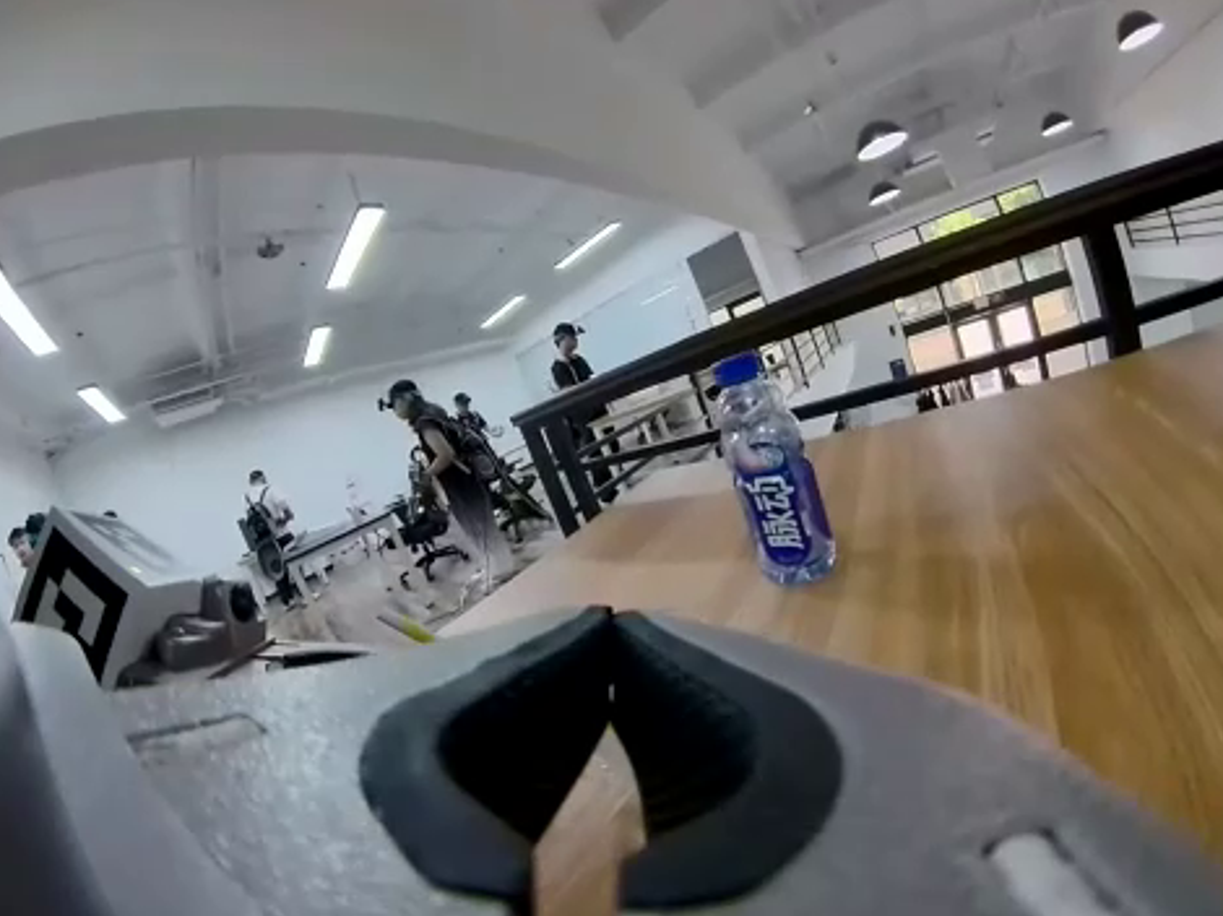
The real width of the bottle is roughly 6.4cm.
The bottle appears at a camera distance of 29.8cm.
